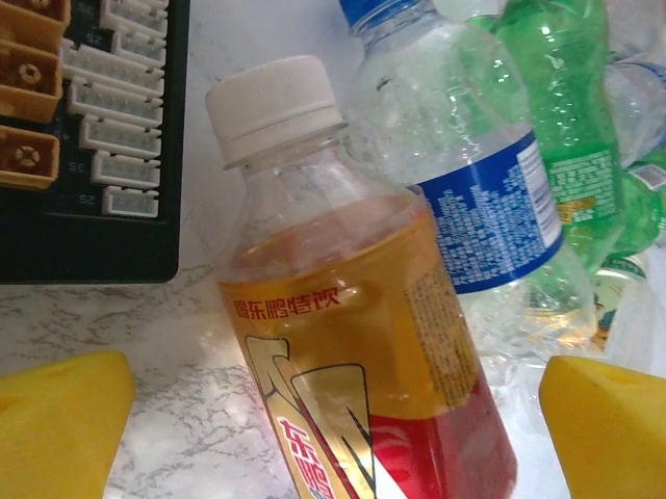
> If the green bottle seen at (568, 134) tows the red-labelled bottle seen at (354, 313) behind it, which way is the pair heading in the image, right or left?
Right
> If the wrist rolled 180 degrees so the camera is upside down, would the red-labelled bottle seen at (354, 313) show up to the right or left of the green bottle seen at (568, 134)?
Right
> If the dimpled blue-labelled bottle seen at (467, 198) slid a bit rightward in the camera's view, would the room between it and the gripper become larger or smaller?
Larger
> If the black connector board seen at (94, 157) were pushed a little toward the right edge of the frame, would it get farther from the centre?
No
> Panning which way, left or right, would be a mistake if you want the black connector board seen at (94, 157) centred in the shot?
Right
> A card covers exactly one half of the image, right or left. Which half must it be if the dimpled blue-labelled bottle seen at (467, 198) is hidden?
Right
